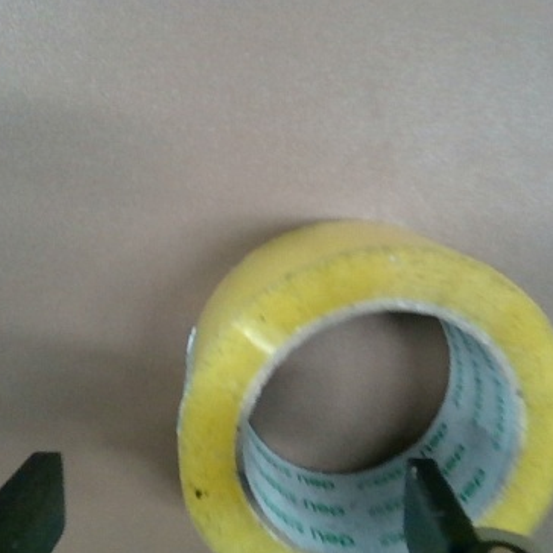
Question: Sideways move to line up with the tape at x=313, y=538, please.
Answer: right by 0.9 in

